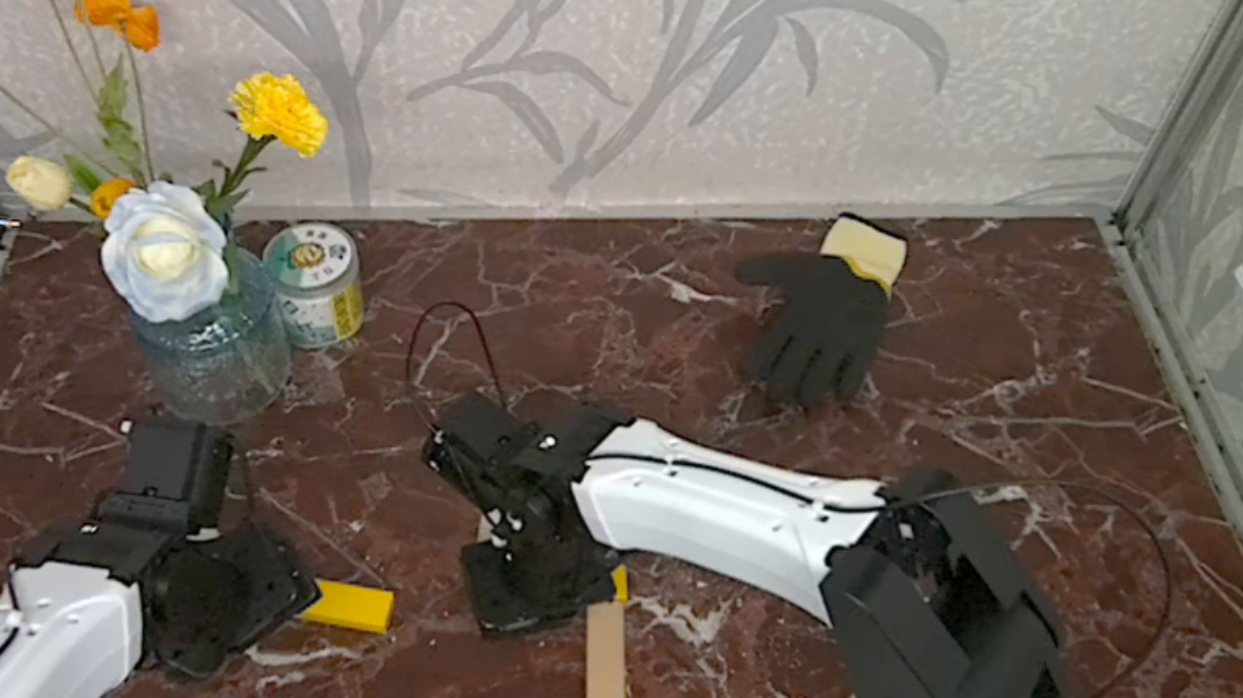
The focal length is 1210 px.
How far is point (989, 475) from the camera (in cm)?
105.2
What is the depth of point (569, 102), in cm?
117.7
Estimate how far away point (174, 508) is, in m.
0.69
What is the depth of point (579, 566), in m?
0.81
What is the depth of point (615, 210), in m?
1.26
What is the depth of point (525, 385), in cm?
110.4
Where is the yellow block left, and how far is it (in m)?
(351, 607), 0.951 m
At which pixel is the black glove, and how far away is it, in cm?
(820, 317), 115.7 cm
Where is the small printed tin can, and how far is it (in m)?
(314, 271), 1.077 m
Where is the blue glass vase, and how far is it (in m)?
(202, 371), 1.088 m
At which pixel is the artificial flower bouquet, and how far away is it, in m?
(168, 256), 0.756 m
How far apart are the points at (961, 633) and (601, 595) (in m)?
0.33
